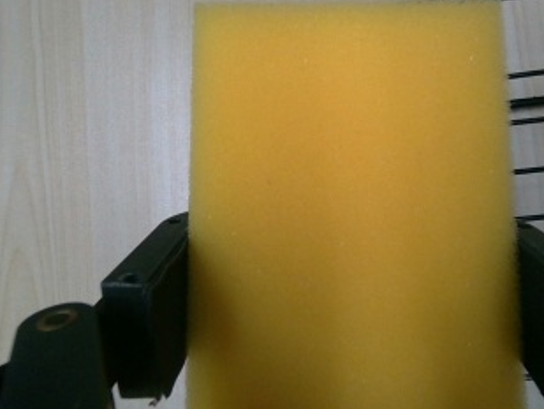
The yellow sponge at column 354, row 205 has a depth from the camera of 2.6 inches.
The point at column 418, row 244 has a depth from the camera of 2.6 inches.
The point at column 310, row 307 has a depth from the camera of 2.6 inches.
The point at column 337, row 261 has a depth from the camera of 2.6 inches.
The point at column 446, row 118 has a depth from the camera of 2.6 inches.
